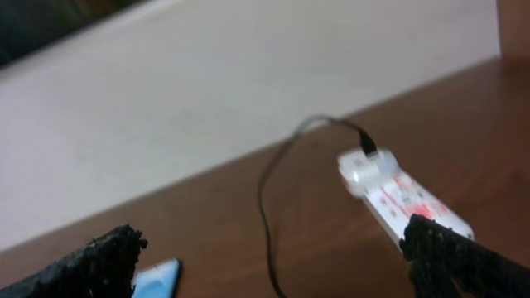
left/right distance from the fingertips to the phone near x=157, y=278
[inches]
Close to 5.7 in left.

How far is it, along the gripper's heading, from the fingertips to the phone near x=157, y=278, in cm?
That'd be 18.8 cm.

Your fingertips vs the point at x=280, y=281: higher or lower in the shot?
The fingertips are higher in the shot.

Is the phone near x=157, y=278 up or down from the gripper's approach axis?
Go down.

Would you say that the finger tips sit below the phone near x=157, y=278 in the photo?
No.

